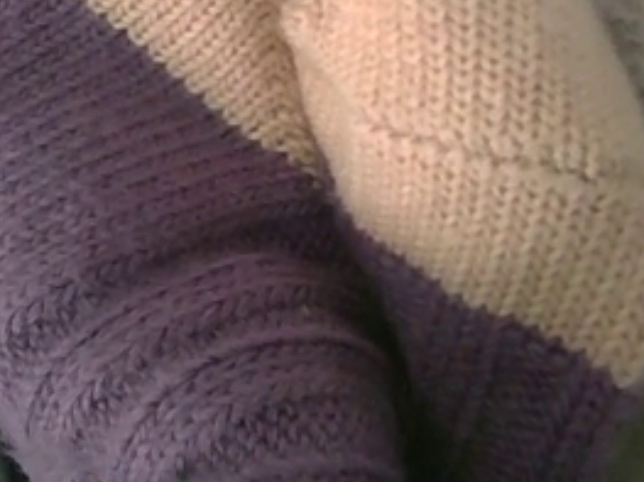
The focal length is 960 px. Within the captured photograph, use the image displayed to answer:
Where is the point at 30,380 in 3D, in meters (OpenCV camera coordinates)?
(-0.026, 0.012, 0.084)

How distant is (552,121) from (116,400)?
0.042m

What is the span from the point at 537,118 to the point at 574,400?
0.076ft

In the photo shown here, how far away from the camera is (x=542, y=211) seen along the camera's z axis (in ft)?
0.243

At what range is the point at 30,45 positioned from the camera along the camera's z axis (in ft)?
0.266

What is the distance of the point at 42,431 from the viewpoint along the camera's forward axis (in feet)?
0.280

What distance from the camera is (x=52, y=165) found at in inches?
3.23

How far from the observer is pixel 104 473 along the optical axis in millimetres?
83

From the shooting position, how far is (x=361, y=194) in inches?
3.20

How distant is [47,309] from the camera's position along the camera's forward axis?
0.270ft

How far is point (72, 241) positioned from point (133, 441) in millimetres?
18

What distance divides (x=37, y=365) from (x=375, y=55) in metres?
0.039

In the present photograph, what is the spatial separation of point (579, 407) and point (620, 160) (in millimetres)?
21

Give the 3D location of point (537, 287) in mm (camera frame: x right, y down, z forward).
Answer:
(17, 3, 76)

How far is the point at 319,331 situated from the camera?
0.081 m

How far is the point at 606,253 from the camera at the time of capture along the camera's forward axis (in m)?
0.075

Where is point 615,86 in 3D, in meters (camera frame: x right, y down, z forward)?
(0.023, -0.012, 0.076)
